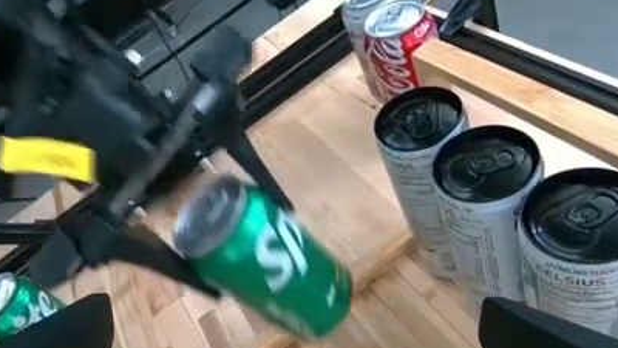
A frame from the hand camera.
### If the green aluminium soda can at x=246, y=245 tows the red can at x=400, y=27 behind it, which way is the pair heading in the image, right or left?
left

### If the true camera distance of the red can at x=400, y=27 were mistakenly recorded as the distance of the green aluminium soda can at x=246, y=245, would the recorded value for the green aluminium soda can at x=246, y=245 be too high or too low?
too high

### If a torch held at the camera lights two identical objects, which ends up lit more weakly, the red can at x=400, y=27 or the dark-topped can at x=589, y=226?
the red can

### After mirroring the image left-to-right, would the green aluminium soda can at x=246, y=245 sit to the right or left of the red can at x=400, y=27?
right

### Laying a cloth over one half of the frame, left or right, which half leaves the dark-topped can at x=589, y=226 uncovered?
left

